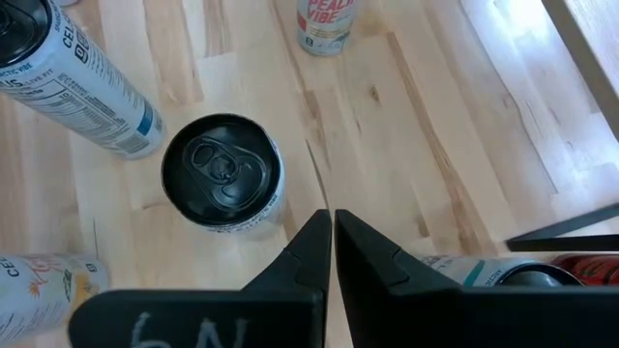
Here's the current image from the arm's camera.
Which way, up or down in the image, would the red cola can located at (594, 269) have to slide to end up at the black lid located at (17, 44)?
Up.

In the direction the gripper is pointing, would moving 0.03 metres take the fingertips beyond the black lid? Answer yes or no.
No.

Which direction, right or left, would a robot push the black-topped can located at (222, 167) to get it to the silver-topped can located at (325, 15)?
Right.

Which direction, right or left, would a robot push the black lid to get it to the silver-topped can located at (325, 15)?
Right.

